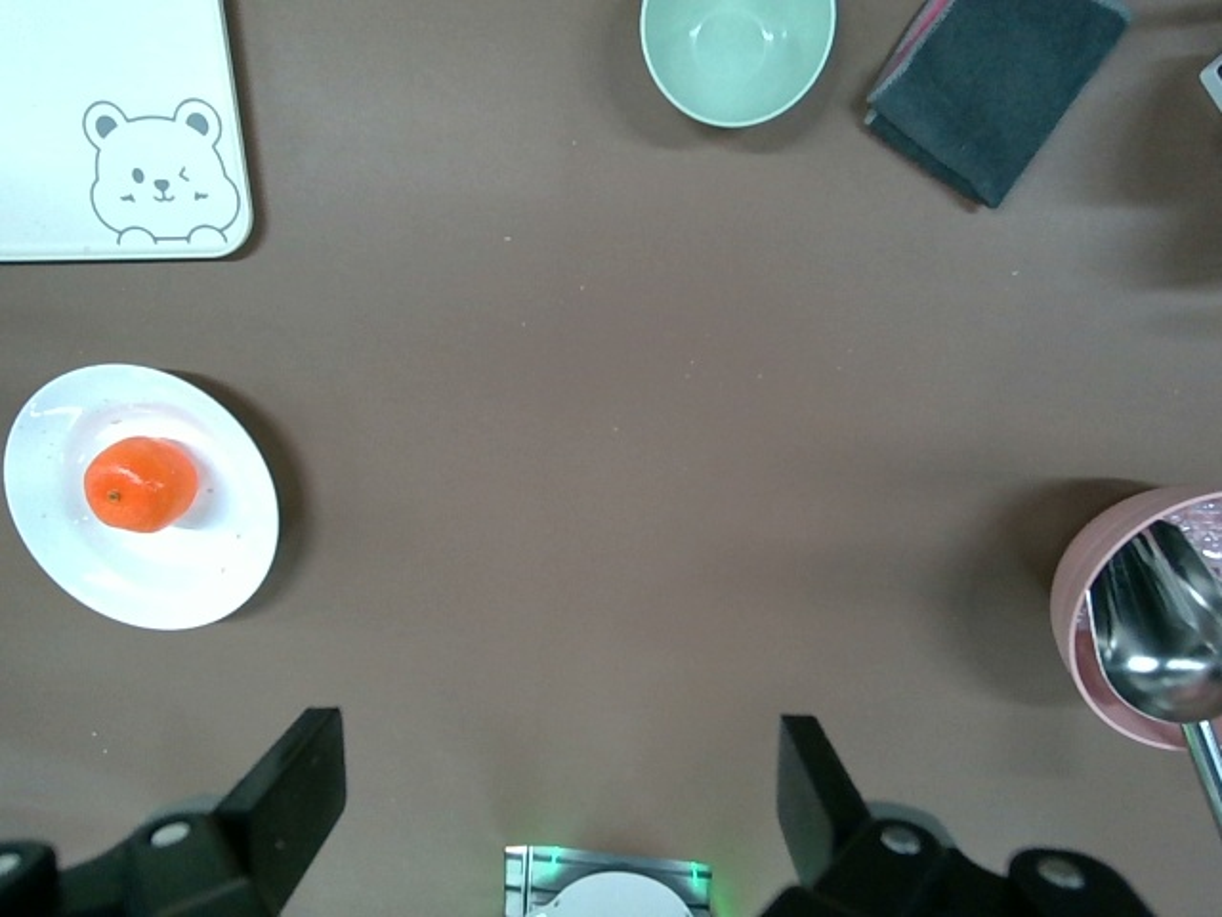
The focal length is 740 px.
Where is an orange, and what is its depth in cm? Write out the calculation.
Pixel: (138, 482)
Opposite edges: (143, 436), (143, 532)
Apparent size = 532 - 436 = 96 px
True size ~ 7.5 cm
Distance = focal length * true size / apparent size = 740 * 7.5 / 96 = 57.8 cm
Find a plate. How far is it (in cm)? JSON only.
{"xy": [209, 564], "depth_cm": 62.8}
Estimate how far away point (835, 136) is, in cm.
51.6
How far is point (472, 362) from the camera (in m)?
0.577
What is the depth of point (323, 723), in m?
0.140
